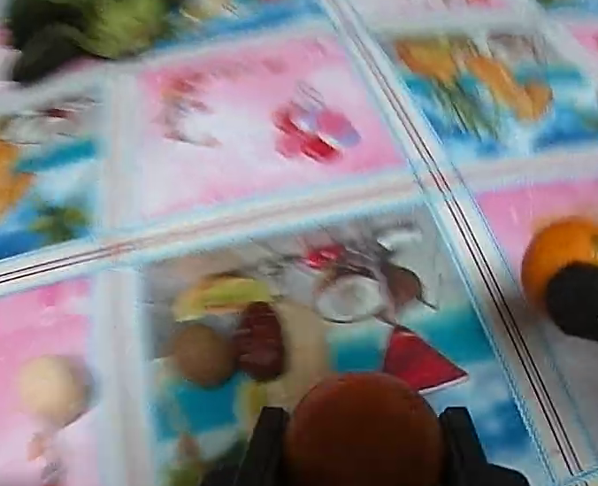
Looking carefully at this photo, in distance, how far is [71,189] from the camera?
0.815ft

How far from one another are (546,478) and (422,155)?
0.15 meters

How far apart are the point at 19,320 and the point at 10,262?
0.111ft

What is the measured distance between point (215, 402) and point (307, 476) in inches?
3.21

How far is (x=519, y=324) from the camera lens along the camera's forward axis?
0.19 m

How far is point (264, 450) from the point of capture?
0.10 meters

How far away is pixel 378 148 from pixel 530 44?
15.7cm

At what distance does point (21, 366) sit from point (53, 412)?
0.03 metres

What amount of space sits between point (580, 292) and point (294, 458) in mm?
70

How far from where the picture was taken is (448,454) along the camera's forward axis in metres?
0.10

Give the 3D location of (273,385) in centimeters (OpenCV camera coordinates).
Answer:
(-0.9, 4.8, 18.1)

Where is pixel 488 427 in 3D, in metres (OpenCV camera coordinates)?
(0.063, 0.061, 0.166)

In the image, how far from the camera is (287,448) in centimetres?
10.5

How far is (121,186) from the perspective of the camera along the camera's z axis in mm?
247

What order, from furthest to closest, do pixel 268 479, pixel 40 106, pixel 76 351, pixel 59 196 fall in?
pixel 40 106 → pixel 59 196 → pixel 76 351 → pixel 268 479

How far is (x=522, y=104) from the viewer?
27.5 cm

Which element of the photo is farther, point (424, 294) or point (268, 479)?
point (424, 294)

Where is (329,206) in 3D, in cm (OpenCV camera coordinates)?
(1.3, -1.5, 23.0)

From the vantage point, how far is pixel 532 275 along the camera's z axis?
12.4cm

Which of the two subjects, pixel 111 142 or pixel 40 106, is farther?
pixel 40 106

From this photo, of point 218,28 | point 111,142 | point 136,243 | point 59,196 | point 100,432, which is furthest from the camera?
point 218,28

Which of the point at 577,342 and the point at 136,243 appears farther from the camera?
the point at 136,243

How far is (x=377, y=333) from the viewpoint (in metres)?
0.19
